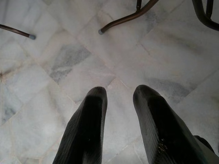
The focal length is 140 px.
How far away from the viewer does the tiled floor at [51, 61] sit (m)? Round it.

Roughly 0.80 m.

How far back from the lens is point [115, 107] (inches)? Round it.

The depth is 26 in.

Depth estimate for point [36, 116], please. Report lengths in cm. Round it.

The depth is 78 cm.

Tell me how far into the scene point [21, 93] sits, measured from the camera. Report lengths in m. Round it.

0.83 m or so.

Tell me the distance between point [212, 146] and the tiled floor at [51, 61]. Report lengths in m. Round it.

Close to 0.87 m.

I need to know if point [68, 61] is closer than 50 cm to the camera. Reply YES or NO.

NO

